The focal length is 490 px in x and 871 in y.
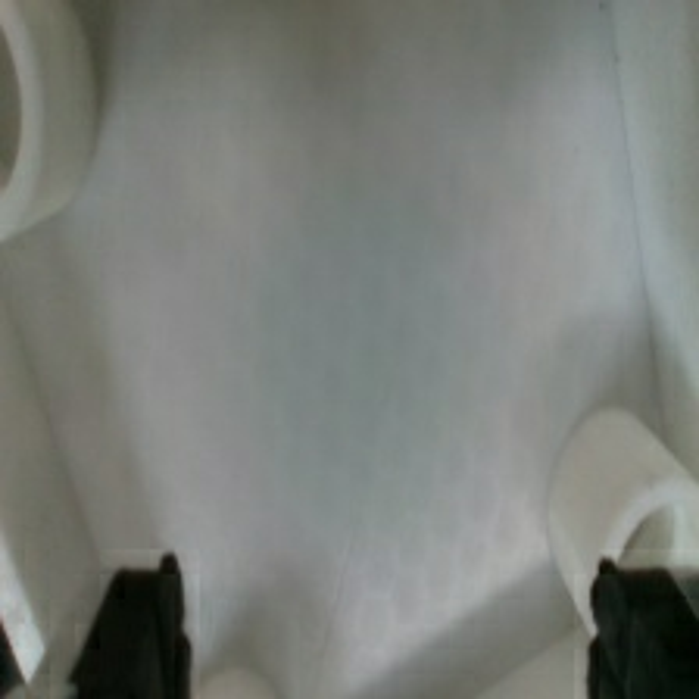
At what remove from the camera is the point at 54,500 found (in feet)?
0.41

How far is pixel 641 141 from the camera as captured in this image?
0.12m

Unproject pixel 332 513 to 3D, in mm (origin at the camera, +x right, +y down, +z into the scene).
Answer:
(-6, 27, 137)

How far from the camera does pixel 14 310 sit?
0.12m

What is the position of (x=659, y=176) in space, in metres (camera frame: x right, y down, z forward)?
(0.072, -0.022, 0.117)

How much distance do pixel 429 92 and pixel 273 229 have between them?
43mm

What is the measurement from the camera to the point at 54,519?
125 millimetres

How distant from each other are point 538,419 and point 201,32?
0.338ft

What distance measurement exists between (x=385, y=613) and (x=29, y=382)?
10.0 cm

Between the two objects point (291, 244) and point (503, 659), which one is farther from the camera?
point (503, 659)

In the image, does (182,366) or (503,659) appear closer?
(182,366)

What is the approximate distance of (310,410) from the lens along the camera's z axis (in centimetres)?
13.1

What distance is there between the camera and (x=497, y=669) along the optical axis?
0.486 feet

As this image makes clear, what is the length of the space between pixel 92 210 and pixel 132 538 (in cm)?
5.0

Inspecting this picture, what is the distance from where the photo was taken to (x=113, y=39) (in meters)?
0.11

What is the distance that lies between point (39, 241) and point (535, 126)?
0.12 m

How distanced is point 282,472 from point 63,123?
0.07 m

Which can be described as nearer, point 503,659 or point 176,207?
point 176,207

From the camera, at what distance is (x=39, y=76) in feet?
0.30

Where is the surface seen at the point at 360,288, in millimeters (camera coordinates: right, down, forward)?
(2, -8, 127)

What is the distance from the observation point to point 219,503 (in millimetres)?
134
